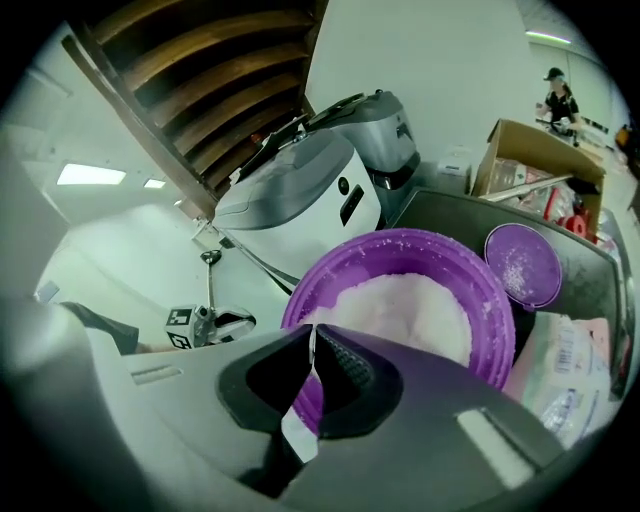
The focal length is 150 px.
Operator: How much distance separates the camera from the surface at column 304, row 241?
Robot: approx. 39.0 cm
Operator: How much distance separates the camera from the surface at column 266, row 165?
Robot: approx. 37.3 cm
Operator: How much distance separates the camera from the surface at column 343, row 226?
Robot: approx. 44.5 cm
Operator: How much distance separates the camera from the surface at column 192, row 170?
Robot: approx. 87.1 cm
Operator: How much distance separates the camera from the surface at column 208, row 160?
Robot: approx. 96.2 cm
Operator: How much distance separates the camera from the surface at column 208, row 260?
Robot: approx. 321.2 cm
